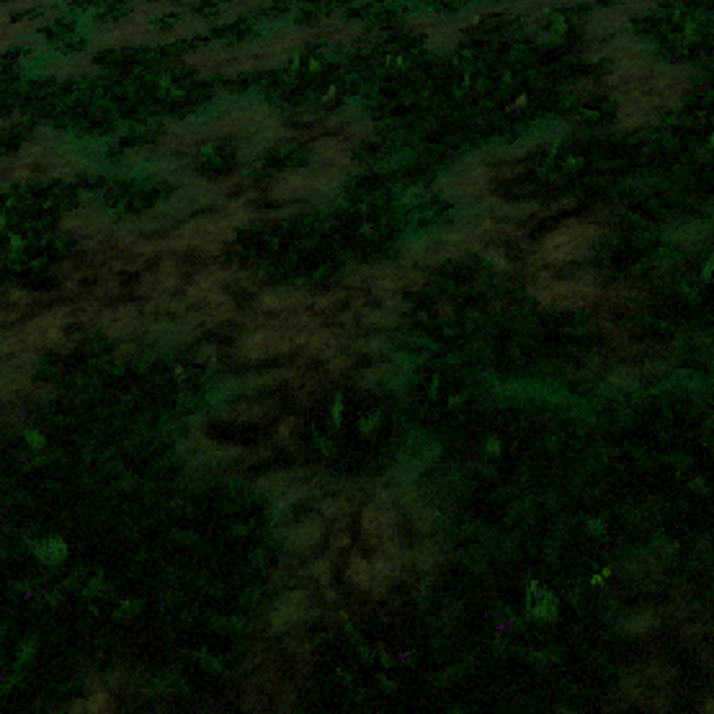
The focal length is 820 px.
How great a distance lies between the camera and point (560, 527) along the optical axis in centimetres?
593

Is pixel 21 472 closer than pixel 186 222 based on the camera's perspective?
Yes

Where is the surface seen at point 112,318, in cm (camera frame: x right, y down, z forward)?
(-270, -44, 965)

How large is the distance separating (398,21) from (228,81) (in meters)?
3.19

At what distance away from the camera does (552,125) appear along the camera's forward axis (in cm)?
1038

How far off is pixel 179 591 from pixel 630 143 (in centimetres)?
689

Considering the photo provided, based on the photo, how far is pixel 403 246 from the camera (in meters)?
9.24

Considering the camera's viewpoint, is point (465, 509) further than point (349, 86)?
No

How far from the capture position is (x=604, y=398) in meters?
6.88

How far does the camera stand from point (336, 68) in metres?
13.3

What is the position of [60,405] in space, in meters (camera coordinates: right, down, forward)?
(-2.89, 0.48, 8.59)

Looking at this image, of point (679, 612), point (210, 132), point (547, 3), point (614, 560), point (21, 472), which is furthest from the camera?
point (547, 3)

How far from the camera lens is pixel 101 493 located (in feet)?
24.9

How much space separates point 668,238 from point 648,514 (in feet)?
11.4

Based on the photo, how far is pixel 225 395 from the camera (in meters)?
8.20

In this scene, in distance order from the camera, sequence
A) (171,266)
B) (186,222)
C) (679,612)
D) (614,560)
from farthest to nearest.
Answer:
(186,222) → (171,266) → (614,560) → (679,612)

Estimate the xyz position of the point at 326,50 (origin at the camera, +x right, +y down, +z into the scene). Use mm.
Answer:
(-463, -5269, 14140)

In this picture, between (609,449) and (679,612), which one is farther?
(609,449)

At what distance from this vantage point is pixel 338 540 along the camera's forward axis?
21.4 ft

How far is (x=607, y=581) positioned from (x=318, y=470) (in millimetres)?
2604

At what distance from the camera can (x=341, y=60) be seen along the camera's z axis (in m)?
13.5

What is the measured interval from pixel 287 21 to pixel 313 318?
8932mm

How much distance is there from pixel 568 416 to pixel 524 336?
101 centimetres
